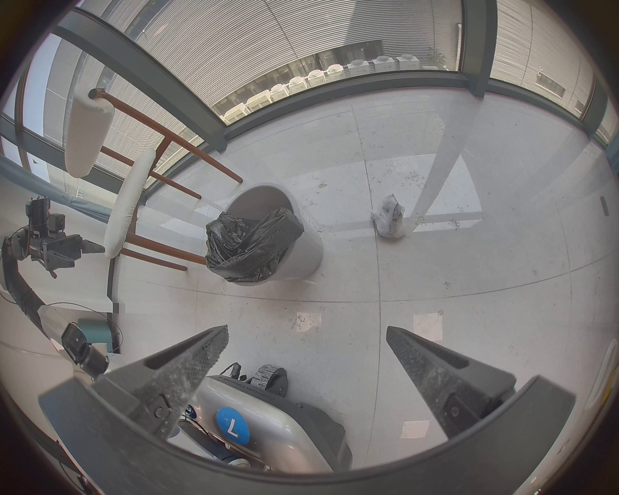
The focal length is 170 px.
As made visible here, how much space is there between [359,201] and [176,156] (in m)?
1.582

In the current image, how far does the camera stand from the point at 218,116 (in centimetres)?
75.6

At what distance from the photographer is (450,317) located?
0.339m

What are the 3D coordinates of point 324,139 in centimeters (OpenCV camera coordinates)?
(6.2, -43.9, 60.3)

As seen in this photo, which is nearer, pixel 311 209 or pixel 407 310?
pixel 407 310

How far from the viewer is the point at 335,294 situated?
0.472m

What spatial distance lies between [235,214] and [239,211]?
0.042 ft

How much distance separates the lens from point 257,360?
51.1 cm

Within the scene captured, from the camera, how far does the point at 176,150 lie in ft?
3.379

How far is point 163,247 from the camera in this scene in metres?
0.398

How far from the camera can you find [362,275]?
0.457 m

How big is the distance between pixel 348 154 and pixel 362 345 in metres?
0.627

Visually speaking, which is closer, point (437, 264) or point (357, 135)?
point (437, 264)

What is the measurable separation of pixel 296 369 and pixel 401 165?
740 mm

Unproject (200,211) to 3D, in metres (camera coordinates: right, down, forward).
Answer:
(-0.617, -0.206, 0.832)

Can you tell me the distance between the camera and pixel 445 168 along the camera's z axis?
41.3 centimetres

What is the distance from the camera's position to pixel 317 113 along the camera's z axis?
65.5 centimetres

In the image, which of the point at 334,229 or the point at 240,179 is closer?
the point at 334,229

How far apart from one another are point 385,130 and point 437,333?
696mm

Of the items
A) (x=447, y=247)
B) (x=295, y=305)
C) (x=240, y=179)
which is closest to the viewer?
(x=447, y=247)

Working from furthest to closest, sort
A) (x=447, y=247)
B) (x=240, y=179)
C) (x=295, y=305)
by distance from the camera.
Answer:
(x=240, y=179) > (x=295, y=305) > (x=447, y=247)

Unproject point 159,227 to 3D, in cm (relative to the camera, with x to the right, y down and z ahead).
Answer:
(-120.7, -16.1, 106.1)

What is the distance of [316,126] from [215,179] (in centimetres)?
62.1
